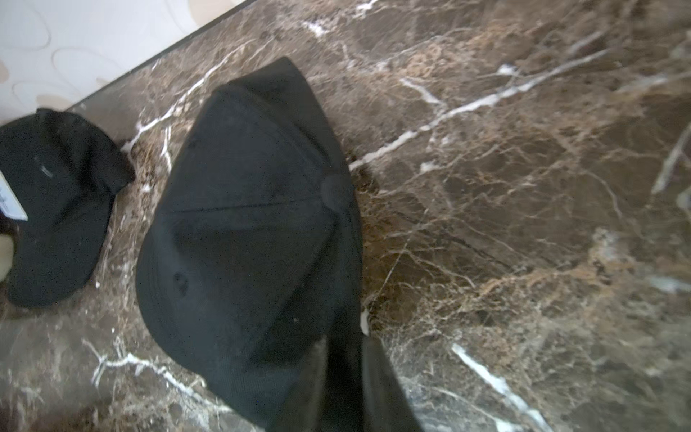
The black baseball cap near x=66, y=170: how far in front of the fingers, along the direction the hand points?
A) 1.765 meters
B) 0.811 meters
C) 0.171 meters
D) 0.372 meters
C
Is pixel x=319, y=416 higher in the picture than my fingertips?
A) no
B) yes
A
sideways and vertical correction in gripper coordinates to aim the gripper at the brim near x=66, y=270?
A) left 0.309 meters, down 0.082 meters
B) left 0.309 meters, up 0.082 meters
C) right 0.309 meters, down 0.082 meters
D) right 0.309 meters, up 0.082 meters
A
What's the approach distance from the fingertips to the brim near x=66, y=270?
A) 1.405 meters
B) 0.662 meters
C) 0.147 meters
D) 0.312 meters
C
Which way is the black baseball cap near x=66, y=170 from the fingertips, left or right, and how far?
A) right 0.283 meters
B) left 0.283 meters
B
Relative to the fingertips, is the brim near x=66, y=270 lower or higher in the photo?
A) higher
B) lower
A
